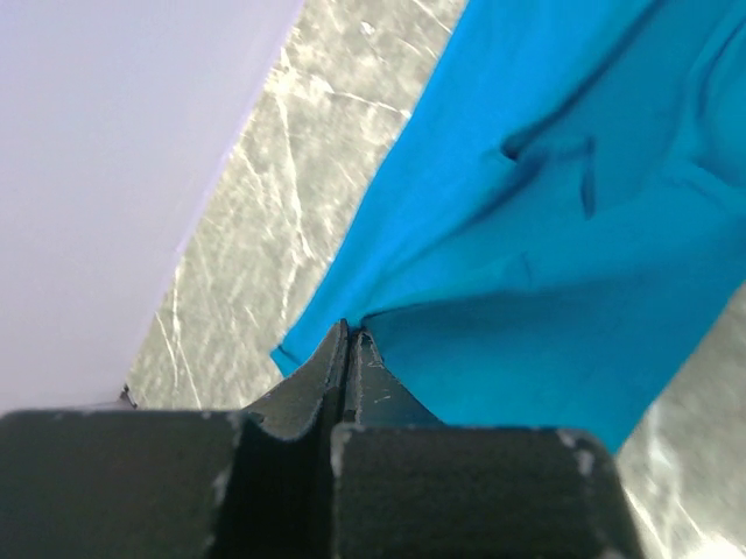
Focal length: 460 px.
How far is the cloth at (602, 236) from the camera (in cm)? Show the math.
Real span ≈ 22.8 cm
Opposite edges: (407, 127), (724, 304)
Span in pixels = √((724 − 407)² + (304 − 127)²) = 363 px
Depth = focal length × real span / span in pixels = 460 × 22.8 / 363 = 28.9 cm
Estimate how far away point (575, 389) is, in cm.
25.9
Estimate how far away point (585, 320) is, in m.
0.26
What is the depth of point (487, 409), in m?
0.28
